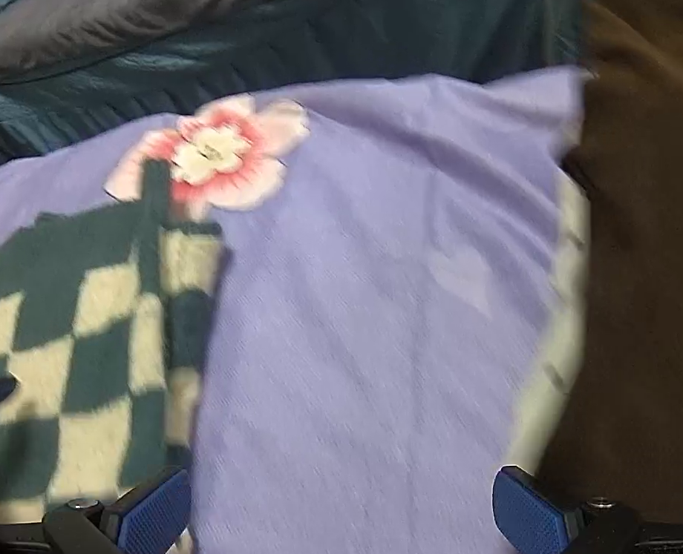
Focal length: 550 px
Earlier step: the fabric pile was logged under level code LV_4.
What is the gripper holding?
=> The gripper is open and holds nothing between its fingers.
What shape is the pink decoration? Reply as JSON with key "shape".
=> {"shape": "flower"}
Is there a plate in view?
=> No, only fabrics
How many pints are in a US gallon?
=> There are 8 pints in a US gallon.
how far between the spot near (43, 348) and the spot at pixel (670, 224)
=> ~30.4 centimetres
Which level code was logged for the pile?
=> LV_4
